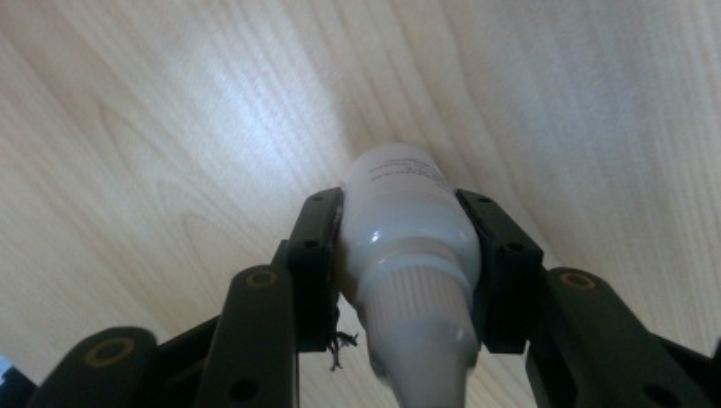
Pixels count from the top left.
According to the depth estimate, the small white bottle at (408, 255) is 2.8 inches from the camera.
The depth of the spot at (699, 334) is 6.2 inches.
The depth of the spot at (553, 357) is 2.6 inches.
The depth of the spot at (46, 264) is 6.0 inches.
